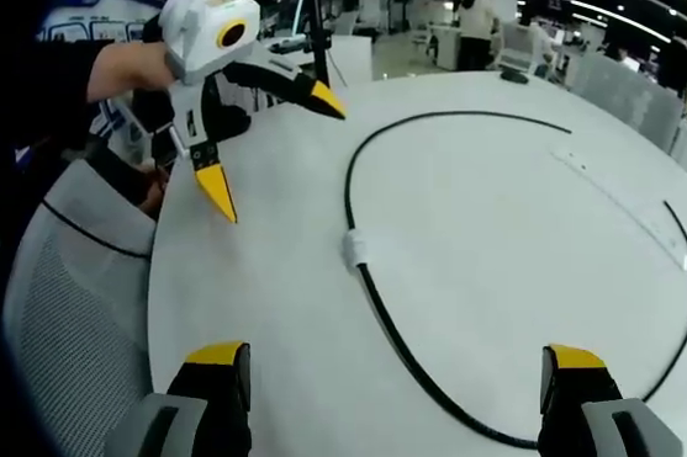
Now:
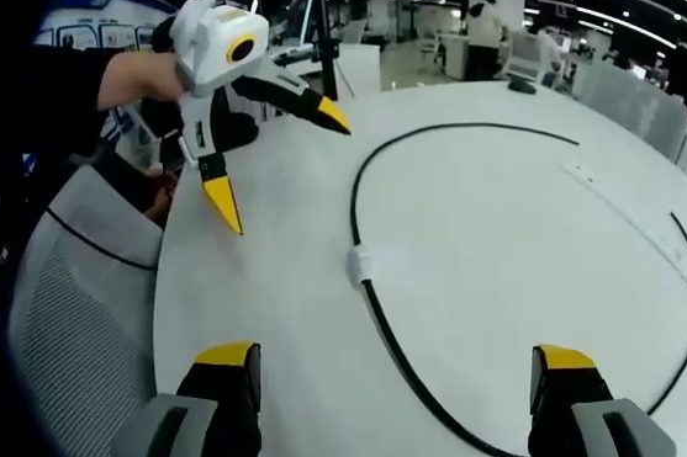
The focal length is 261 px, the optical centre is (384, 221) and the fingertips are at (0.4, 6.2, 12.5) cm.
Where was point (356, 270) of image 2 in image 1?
[350, 254]
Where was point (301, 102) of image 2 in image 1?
[294, 87]
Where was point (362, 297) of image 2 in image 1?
[357, 281]
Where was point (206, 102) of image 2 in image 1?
[197, 91]
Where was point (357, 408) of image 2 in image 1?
[355, 398]
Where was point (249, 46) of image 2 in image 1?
[240, 30]
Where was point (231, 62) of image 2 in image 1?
[221, 47]
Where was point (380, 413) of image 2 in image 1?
[380, 402]
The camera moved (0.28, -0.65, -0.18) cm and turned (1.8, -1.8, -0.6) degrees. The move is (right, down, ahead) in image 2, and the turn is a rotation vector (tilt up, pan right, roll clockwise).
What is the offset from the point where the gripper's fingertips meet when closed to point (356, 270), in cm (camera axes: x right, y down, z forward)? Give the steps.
Match in image 1: (350, 254)
Lens distortion: small
With the camera's turn undone = (350, 254) rotated by (-1.8, 1.8, 0.6) degrees = (358, 262)
Shift in y = 262 − 270 = -8 px, too small to triangulate
Depth ≈ 22.1 cm
Right of the camera = (x − centre x) × depth / focal length = (356 − 384) × 22.1 / 261 = -2.4 cm
Down from the camera = (y − centre y) × depth / focal length = (270 − 221) × 22.1 / 261 = 4.1 cm
Offset = (right, down, depth) − fingertips = (-2.4, 4.1, 22.1) − (0.4, 6.2, 12.5) = (-2.8, -2.1, 9.6) cm
Is that point where the fingertips would close? no
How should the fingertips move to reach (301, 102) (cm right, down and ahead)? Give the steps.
Match in image 1: (294, 87)
Lens distortion: too large to triangulate
Depth ≈ 23.5 cm
Right of the camera ≈ -8.4 cm
Down from the camera ≈ -12.0 cm
Offset = (right, down, depth) − fingertips = (-8.4, -12.0, 23.5) − (0.4, 6.2, 12.5) = (-8.8, -18.2, 11.0) cm
Is that point where the fingertips would close? no
